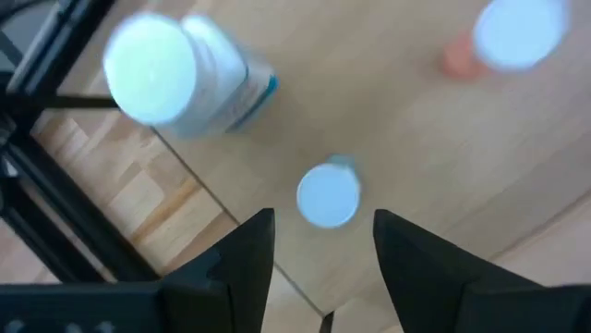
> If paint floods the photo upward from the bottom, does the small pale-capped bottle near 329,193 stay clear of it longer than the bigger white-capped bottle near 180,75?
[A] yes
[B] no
B
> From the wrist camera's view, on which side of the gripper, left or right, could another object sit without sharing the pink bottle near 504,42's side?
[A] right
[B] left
B
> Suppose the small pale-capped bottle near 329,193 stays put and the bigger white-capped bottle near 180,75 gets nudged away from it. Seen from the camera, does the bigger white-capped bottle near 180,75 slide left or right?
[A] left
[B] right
A
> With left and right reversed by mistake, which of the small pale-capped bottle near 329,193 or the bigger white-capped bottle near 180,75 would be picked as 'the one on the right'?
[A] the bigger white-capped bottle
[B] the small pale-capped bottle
A
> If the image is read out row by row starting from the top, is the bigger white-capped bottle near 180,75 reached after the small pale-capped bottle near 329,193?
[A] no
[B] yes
A
